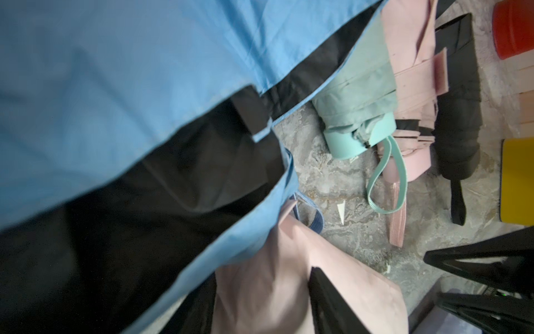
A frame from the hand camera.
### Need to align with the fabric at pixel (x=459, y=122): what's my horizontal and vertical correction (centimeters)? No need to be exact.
right by 21 and up by 4

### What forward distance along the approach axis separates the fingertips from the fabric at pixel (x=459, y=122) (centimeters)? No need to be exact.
13

